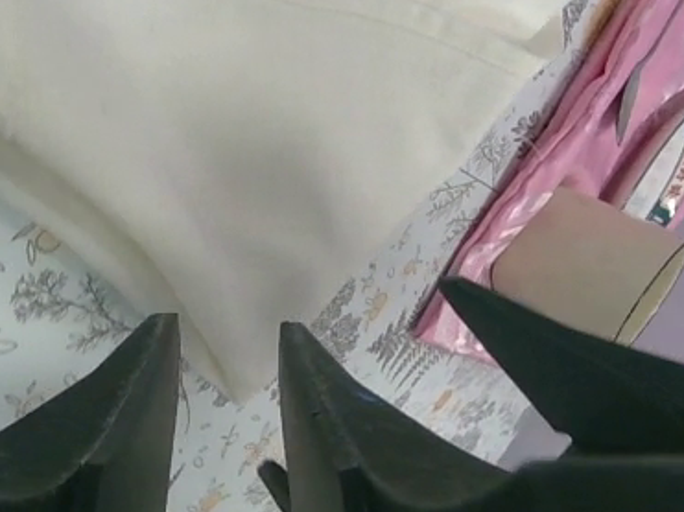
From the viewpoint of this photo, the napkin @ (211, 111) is 8 inches away.
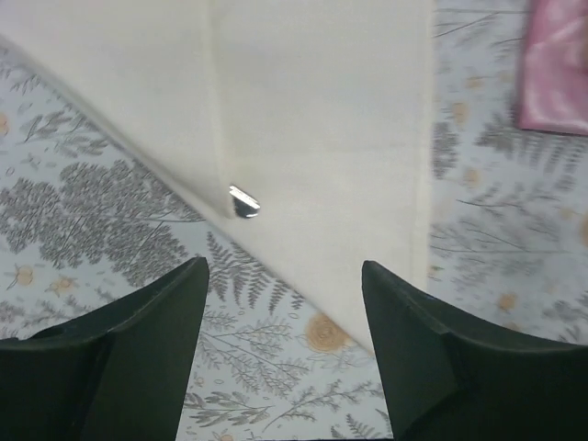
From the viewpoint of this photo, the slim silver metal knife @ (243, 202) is 12 inches away.
